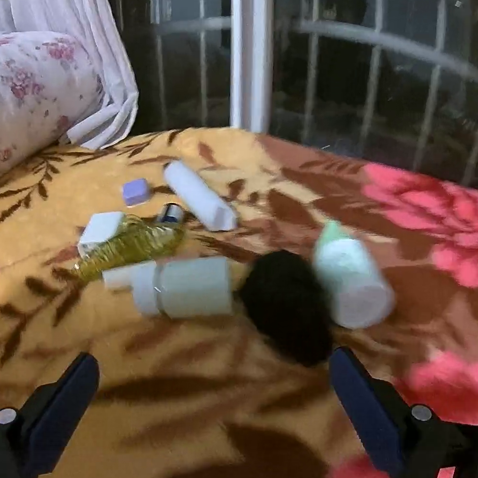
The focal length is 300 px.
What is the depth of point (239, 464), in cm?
14.6
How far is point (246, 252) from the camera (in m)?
0.27
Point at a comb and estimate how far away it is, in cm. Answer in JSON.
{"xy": [128, 246], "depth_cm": 25.4}
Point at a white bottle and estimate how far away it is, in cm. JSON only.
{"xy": [187, 287], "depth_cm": 19.9}
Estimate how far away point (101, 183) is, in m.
0.37
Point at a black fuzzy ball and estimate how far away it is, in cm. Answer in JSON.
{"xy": [283, 304], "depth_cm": 18.1}
